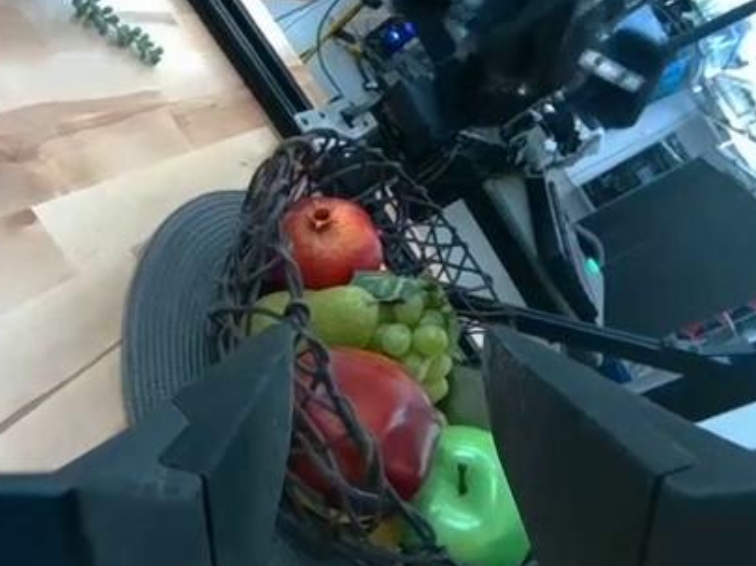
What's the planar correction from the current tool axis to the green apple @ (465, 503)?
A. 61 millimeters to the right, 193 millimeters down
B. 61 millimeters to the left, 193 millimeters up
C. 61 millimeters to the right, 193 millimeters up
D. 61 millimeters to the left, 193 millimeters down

A

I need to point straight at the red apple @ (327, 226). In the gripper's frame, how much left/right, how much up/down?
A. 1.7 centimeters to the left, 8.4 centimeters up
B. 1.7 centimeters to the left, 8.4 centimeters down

B

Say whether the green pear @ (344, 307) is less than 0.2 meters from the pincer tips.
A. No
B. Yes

A

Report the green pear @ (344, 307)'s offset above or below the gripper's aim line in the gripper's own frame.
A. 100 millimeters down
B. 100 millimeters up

A

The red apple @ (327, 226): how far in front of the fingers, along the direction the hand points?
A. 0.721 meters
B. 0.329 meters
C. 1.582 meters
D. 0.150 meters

B

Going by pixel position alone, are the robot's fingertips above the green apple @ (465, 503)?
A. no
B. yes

B

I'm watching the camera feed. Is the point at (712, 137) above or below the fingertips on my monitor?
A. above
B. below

A

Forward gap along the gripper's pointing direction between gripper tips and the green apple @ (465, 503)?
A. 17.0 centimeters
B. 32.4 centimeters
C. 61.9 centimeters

A

